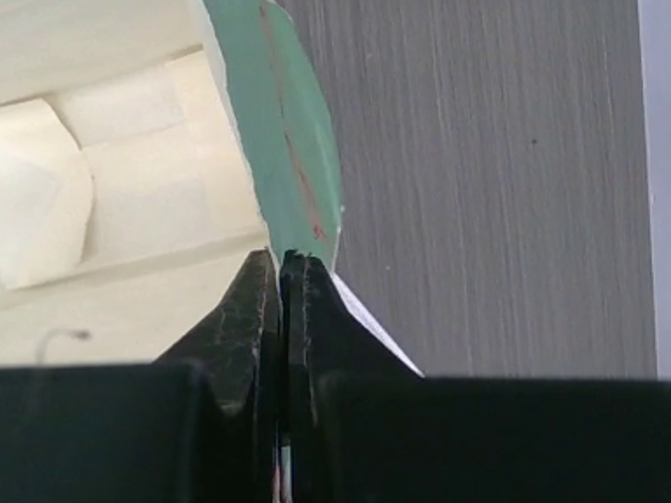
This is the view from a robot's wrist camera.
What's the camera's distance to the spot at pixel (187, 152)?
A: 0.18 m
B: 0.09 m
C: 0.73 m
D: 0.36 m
D
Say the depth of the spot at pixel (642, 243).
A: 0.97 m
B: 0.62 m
B
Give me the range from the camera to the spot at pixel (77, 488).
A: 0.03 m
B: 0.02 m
A
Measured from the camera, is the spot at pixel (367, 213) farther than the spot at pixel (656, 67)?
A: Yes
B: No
B
